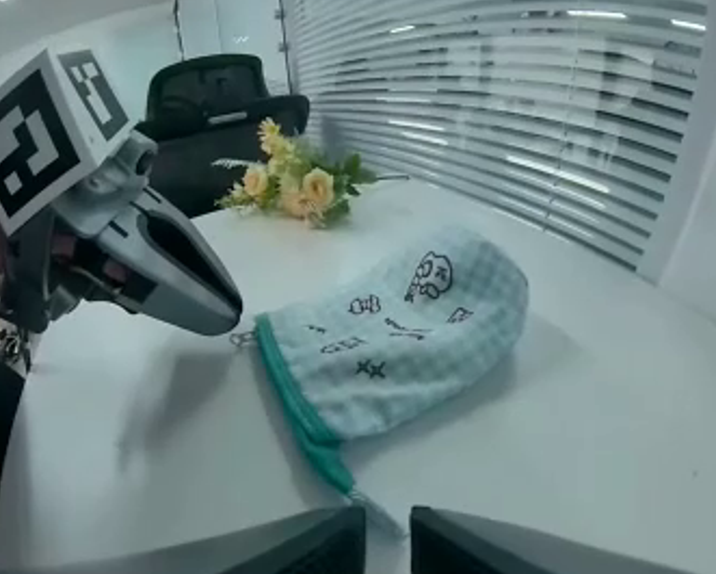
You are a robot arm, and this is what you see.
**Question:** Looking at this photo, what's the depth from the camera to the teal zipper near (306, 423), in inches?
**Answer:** 7.1

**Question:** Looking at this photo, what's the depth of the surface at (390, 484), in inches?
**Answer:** 6.4

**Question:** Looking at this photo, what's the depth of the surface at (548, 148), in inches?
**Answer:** 16.8

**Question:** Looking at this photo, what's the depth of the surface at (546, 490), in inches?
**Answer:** 5.7

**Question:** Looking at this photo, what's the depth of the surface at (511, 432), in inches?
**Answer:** 7.2

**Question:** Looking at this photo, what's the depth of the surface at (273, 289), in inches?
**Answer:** 13.5

